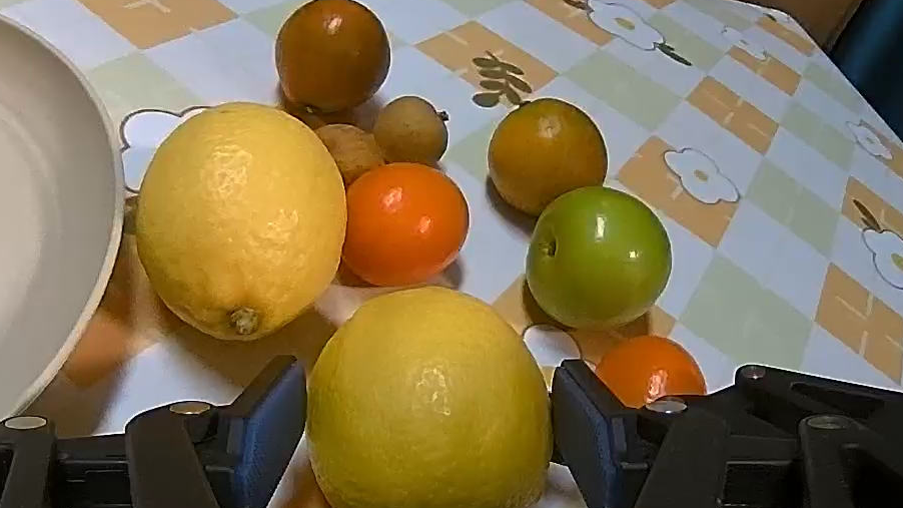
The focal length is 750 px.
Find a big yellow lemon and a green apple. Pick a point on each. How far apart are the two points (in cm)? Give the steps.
Big yellow lemon: pixel (430, 418), depth ≈ 13.9 cm
Green apple: pixel (599, 258), depth ≈ 22.2 cm
Gap across the image ≈ 5.7 cm
Depth gap = 22.2 - 13.9 = 8.3 cm
Distance = √(gap across the image² + depth gap²) = √(5.7² + 8.3²) = 10.1 cm
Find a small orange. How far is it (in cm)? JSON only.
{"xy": [649, 368], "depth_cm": 20.1}
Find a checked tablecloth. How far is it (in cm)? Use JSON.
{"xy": [794, 222], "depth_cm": 34.6}
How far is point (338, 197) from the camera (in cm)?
19.9
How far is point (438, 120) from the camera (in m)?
0.270
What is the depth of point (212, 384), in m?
0.188
